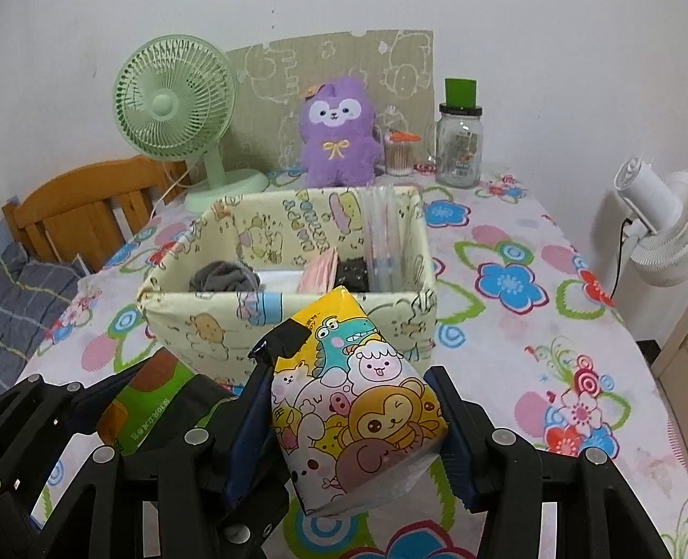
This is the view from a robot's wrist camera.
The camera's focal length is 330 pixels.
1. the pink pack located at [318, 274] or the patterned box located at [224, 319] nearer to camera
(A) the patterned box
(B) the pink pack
A
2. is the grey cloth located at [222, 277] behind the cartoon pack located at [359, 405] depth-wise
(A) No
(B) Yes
B
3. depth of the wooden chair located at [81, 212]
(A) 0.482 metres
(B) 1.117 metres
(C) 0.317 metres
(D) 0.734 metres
D
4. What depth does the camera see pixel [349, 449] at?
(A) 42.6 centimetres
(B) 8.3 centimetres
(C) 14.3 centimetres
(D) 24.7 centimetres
B
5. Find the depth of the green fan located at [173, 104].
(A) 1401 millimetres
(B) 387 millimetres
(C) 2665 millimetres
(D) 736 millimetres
B
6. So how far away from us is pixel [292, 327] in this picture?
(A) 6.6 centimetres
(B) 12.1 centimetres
B
